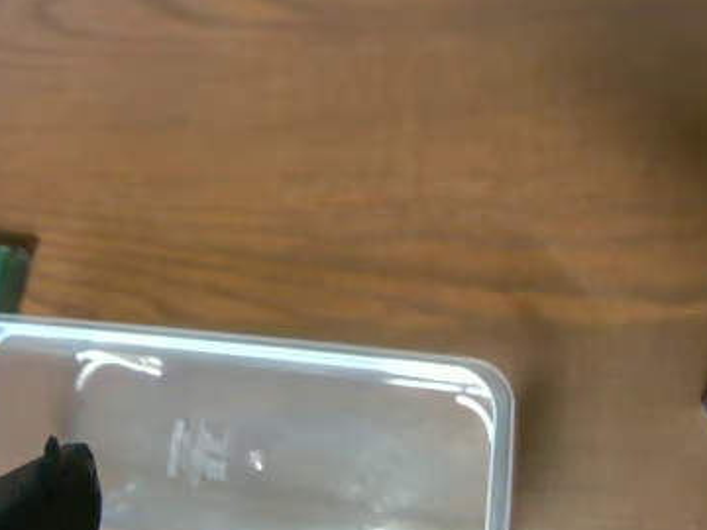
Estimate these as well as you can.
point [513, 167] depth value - 37 centimetres
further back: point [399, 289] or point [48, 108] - point [48, 108]
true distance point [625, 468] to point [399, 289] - 16 centimetres
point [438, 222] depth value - 38 centimetres
